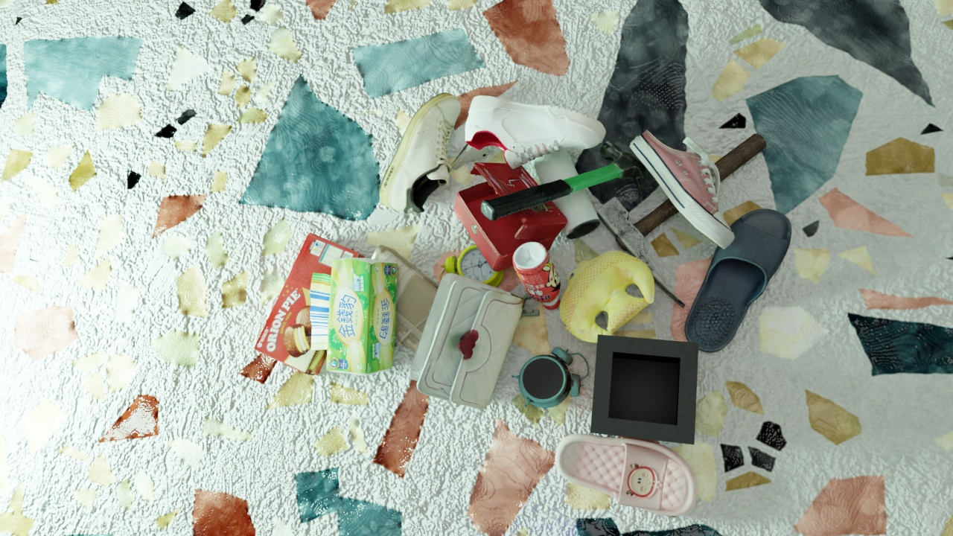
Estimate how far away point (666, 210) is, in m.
1.131
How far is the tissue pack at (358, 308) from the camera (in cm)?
116.6
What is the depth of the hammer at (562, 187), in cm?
110.9
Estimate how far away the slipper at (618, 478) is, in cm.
106.7
